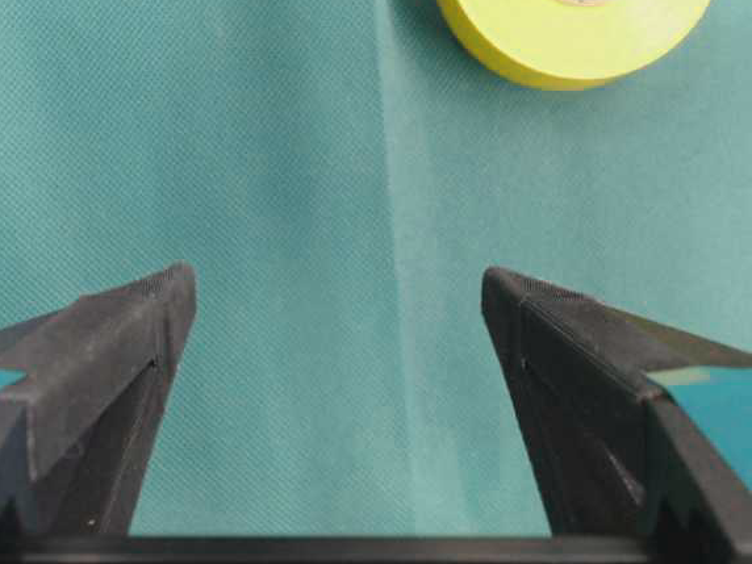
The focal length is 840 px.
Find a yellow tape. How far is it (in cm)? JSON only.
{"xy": [548, 38], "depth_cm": 21.7}
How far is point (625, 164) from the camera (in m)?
0.237
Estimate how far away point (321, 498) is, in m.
0.232
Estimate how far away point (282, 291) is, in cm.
23.1
